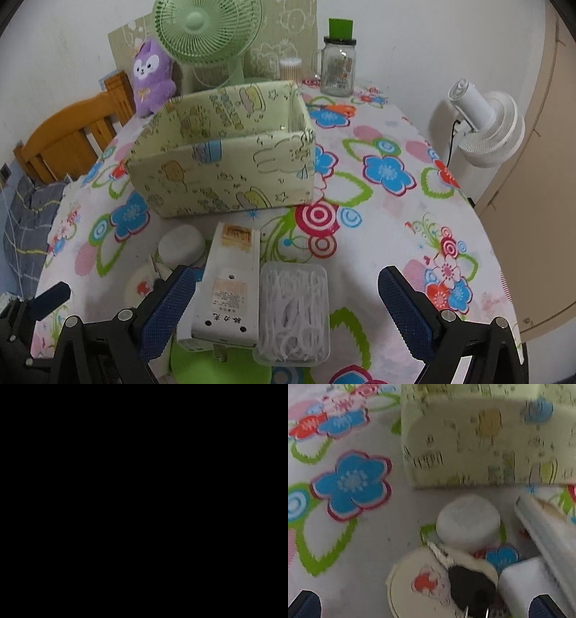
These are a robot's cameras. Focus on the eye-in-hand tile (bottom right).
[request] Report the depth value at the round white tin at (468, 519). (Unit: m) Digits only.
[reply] 0.197
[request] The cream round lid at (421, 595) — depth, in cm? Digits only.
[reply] 16.5
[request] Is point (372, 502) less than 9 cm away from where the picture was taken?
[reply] No.
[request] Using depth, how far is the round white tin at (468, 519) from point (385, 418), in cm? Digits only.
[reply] 19.9
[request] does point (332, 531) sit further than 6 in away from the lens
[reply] Yes.
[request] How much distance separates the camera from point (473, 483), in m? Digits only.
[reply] 0.238
